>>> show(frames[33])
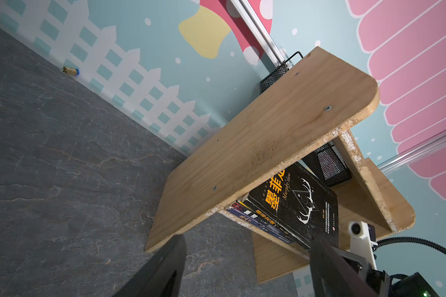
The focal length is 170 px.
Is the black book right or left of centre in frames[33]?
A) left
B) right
B
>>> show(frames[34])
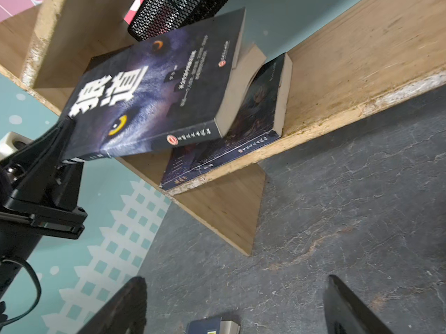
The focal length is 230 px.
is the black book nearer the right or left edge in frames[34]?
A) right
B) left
B
